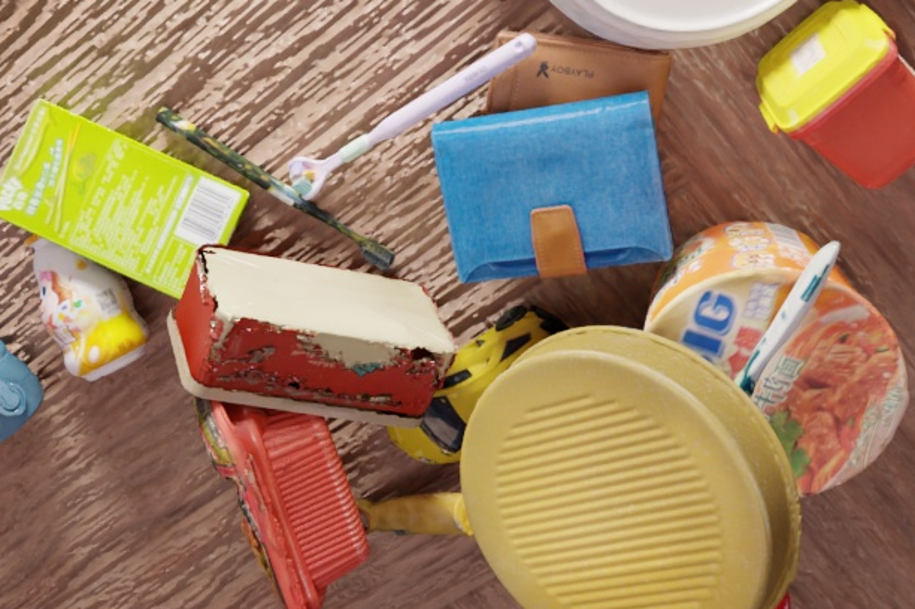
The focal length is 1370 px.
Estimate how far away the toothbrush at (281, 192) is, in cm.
90.7
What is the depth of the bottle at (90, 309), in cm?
94.4
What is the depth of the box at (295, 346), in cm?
86.6
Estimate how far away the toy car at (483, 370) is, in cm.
91.8
